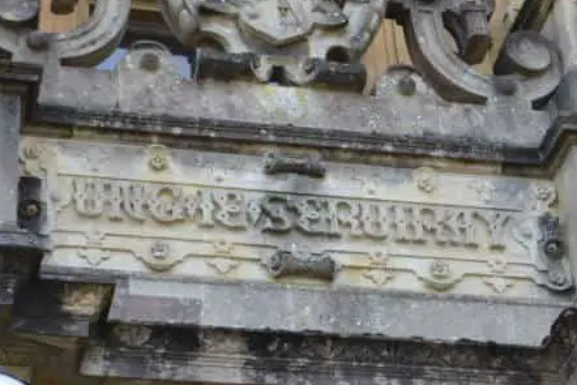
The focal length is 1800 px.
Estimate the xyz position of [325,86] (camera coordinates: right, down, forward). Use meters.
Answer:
(0.18, -0.52, 8.81)

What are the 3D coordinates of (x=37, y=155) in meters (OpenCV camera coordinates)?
(-1.14, -0.17, 8.16)

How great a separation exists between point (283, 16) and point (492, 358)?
2.19 meters

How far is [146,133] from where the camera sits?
8313 mm

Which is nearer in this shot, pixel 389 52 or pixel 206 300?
pixel 206 300

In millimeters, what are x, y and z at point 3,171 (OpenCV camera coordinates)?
(-1250, -92, 7876)

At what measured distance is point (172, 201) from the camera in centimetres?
820

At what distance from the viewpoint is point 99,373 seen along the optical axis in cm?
736

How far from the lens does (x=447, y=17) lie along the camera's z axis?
31.2ft

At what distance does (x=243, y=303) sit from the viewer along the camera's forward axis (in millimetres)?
7971

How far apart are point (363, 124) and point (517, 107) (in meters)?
0.85

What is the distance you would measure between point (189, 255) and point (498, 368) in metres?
1.46

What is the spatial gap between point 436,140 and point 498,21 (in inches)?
122

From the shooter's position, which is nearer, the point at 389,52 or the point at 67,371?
the point at 67,371

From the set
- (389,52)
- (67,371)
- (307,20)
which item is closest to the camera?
(67,371)

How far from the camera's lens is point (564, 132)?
28.1 feet

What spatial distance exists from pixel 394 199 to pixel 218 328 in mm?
1402

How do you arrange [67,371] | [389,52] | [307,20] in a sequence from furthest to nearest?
[389,52] > [307,20] > [67,371]

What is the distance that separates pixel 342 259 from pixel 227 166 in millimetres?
691

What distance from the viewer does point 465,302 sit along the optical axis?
27.1 feet

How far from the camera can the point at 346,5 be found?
9.23m

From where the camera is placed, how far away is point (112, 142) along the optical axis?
8.28 m

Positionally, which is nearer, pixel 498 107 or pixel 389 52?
pixel 498 107
